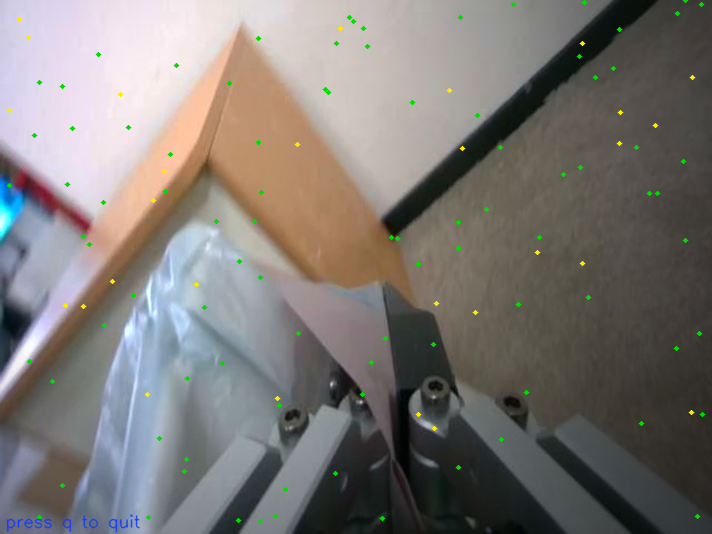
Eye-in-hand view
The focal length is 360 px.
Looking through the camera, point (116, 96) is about 61.2 cm away.
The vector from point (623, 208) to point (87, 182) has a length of 92.5 cm.
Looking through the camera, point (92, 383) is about 42.5 cm away.
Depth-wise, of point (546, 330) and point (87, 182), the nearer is point (546, 330).
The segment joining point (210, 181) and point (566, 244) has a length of 53.5 cm.
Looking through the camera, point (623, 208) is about 54.9 cm away.
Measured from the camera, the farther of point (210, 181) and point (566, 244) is point (566, 244).
